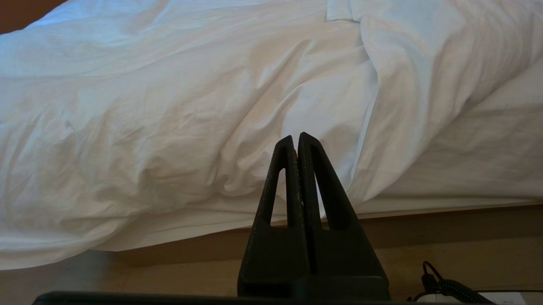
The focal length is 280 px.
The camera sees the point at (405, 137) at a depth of 0.337 meters.
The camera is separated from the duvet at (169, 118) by 0.354 meters.
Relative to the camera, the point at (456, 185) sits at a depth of 0.476 meters.
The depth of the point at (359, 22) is 0.448 meters.
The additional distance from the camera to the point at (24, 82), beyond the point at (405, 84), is 0.099 meters.
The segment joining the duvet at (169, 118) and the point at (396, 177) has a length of 0.296 meters.
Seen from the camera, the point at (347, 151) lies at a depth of 0.337 meters.
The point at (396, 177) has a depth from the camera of 0.344 meters.
